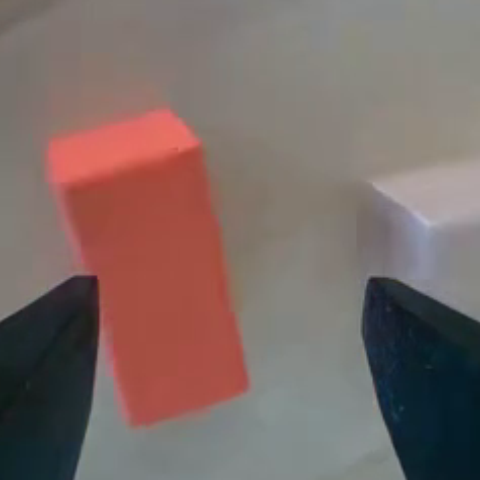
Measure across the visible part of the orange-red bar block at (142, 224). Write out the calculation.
Physical size ≈ 6.6 cm
Endpoints: (114, 122), (193, 411)
Apparent size = √((193 - 114)² + (411 - 122)²) = 300 px
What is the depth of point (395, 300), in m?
0.095
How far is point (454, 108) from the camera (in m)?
0.164
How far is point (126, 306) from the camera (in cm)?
13.2
